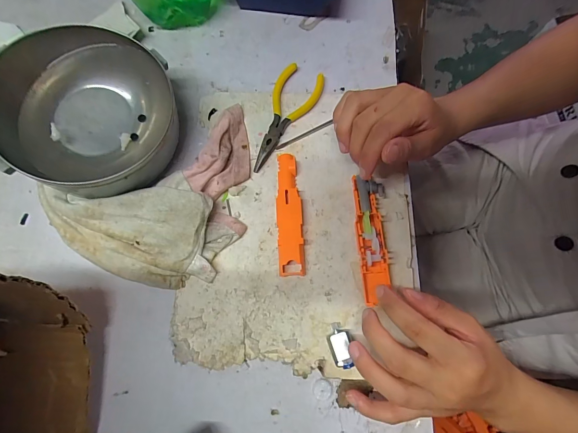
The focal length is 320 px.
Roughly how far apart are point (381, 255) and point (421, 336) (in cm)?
7.8

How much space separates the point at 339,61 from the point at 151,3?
0.21 metres

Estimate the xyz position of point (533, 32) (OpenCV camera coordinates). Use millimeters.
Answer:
(861, -648, 1114)

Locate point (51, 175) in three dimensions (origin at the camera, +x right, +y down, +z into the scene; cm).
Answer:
(-19.8, -3.4, 26.4)

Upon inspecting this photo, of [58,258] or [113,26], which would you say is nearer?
[58,258]

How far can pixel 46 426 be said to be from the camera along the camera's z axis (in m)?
0.25

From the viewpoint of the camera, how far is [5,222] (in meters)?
0.31

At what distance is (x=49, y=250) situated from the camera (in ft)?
0.98

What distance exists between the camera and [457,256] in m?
0.41

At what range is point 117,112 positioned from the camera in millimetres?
299

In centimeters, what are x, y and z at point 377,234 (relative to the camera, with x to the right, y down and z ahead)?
(7.9, 1.7, 28.3)

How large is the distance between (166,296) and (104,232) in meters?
0.08

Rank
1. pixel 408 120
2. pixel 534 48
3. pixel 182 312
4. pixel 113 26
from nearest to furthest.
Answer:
pixel 408 120
pixel 182 312
pixel 534 48
pixel 113 26

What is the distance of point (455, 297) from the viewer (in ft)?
1.30

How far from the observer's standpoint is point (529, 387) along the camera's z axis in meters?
0.24

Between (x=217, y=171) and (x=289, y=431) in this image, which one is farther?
(x=217, y=171)

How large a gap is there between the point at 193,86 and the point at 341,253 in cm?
24.0

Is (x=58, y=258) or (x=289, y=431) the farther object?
(x=58, y=258)

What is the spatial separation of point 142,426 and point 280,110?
12.19 inches

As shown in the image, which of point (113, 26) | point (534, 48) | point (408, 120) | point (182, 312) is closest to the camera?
point (408, 120)

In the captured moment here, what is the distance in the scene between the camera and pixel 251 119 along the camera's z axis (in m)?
0.33

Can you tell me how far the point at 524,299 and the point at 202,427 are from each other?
365 millimetres

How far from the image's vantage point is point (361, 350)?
0.730 feet
